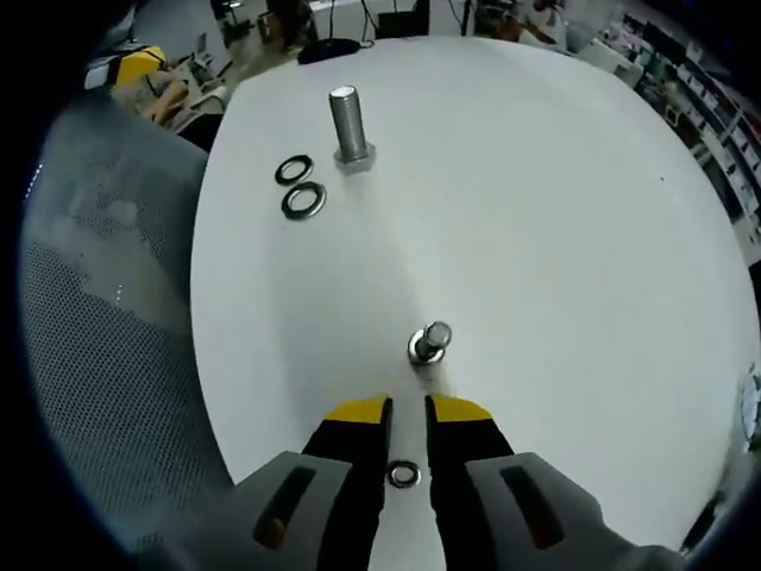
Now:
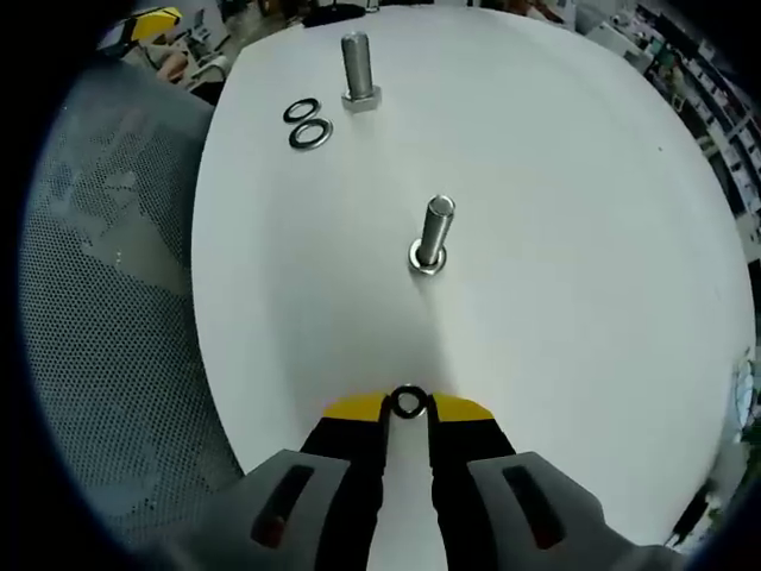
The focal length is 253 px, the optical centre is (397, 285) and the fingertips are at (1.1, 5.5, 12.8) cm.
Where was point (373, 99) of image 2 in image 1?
[368, 159]
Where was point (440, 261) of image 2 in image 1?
[438, 353]
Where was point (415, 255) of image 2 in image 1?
[414, 347]
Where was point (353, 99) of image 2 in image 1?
[346, 160]
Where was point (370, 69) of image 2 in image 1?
[362, 127]
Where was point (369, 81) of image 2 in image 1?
[362, 140]
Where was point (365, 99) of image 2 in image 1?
[359, 160]
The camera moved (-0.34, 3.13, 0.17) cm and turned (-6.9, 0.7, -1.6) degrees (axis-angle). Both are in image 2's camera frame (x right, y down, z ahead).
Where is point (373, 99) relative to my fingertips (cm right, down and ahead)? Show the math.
Match in image 1: (368, 159)
Lens distortion: too large to triangulate
Estimated depth ≈ 16.4 cm
Right of the camera ≈ -1.9 cm
Down from the camera ≈ -15.2 cm
From the fingertips = (right, down, depth) - fingertips = (-1.9, -15.2, 16.4) - (1.1, 5.5, 12.8) = (-3.0, -20.7, 3.6) cm
Between the fingers? no
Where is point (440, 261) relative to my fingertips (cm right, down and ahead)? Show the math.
Match in image 1: (438, 353)
Lens distortion: small
Corrected for the turn = (438, 353) rotated by (6.9, -0.7, 1.6) degrees = (432, 322)
Disparity in y = 322 - 261 = 61 px
Pixels from centre = 322 - 285 = 37 px
Depth = (focal length * move down - pixels from centre * move ahead) / disparity = (253 * 3.13 - 37 * 0.17) / 61 = (791.89 - 6.29) / 61 = 785.6 / 61 = 12.9 cm
Right of the camera = (x - centre x) * depth / focal length = (440 - 397) * 12.9 / 253 = 2.2 cm
Down from the camera = (y - centre y) * depth / focal length = (261 - 285) * 12.9 / 253 = -1.2 cm
From the fingertips = (right, down, depth) - fingertips = (2.2, -1.2, 12.9) - (1.1, 5.5, 12.8) = (1.1, -6.7, 0.1) cm
Between the fingers? no
